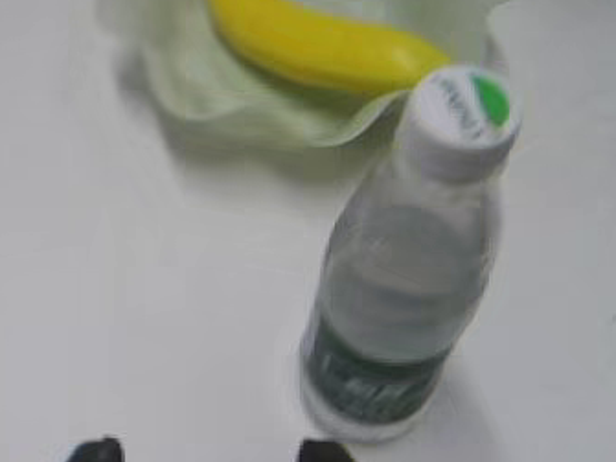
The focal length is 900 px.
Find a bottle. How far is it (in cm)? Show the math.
Position in the image: (412, 242)
Opposite edges: (333, 228), (485, 279)
Span in pixels = √((485 - 333)² + (279 - 228)²) = 160 px
Physical span ≈ 5.1 cm
Distance = focal length · physical span / span in pixels = 900 · 5.1 / 160 = 28.7 cm
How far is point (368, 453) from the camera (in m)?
0.37
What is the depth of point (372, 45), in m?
0.44
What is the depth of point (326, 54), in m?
0.45
